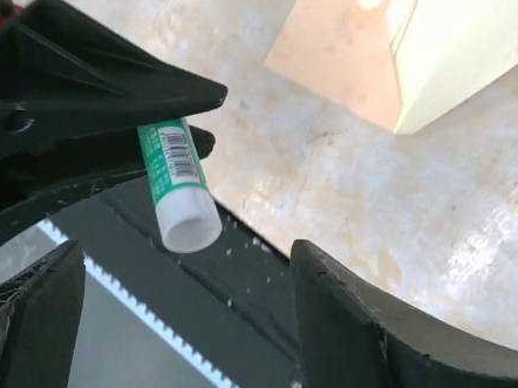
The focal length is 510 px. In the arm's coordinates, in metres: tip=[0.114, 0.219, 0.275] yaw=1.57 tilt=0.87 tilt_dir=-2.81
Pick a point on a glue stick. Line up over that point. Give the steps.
Glue stick: pixel (188, 217)
Where the gripper would land: (205, 238)
Error right in the image ≈ -0.003 m
Error up in the image ≈ 0.007 m
Image right, in the arm's axes = (cos(yaw), sin(yaw)) = (cos(1.57), sin(1.57)) = (0.001, 1.000)
Image up, in the arm's axes = (-sin(yaw), cos(yaw)) = (-1.000, 0.001)
Move = error right × image right + error up × image up = -0.003 × (0.001, 1.000) + 0.007 × (-1.000, 0.001) = (-0.007, -0.003) m
New position = tip + move = (0.114, 0.219) + (-0.007, -0.003) = (0.107, 0.216) m
Distance to move = √((-0.007)² + (-0.003)²) = 0.008 m
Lined up already (within 0.02 m)? 0.008 < 0.02, so yes
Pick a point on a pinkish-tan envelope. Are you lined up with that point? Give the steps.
Pinkish-tan envelope: pixel (409, 27)
Where the gripper would land: (205, 238)
Error right in the image ≈ 0.066 m
Error up in the image ≈ 0.114 m
Image right, in the arm's axes = (cos(yaw), sin(yaw)) = (cos(1.57), sin(1.57)) = (0.001, 1.000)
Image up, in the arm's axes = (-sin(yaw), cos(yaw)) = (-1.000, 0.001)
Move = error right × image right + error up × image up = 0.066 × (0.001, 1.000) + 0.114 × (-1.000, 0.001) = (-0.114, 0.066) m
New position = tip + move = (0.114, 0.219) + (-0.114, 0.066) = (0.000, 0.285) m
Distance to move = √((-0.114)² + 0.066²) = 0.132 m
Lined up (within 0.02 m)? 0.132 ≥ 0.02, so no
